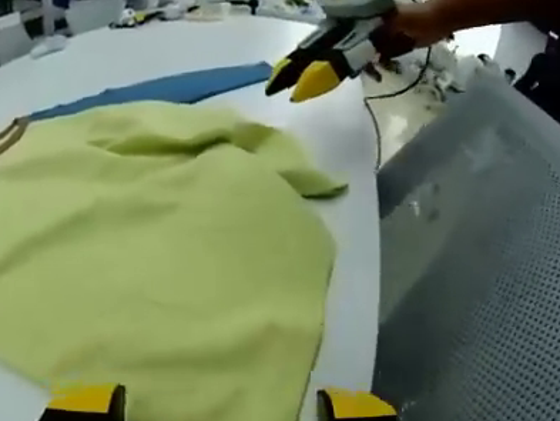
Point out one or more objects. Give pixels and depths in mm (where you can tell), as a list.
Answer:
- white table (349, 284): 197 mm
- blue sleeve (163, 89): 400 mm
- cable (389, 93)

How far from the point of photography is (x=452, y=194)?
0.224 metres

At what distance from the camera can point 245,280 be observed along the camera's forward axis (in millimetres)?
178

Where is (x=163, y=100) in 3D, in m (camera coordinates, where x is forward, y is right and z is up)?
(0.364, -0.147, 0.151)

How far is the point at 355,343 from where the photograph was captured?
165 mm

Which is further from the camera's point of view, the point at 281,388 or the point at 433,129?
the point at 433,129

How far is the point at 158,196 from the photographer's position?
0.722 ft

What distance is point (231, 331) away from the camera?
0.151 m

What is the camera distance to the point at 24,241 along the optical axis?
0.530ft

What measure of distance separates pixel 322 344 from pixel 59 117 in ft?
1.294

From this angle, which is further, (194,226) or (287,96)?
(287,96)

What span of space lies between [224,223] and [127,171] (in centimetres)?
10.6

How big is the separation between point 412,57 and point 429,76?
55.6 cm

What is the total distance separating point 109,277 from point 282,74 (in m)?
0.259

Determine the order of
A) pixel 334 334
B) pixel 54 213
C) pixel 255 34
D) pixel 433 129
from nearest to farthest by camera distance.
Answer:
pixel 334 334
pixel 54 213
pixel 433 129
pixel 255 34

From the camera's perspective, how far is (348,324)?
0.174m

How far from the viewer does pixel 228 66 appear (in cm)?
53.8

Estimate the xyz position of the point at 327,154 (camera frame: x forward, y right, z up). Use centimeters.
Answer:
(31.9, 5.1, 6.0)
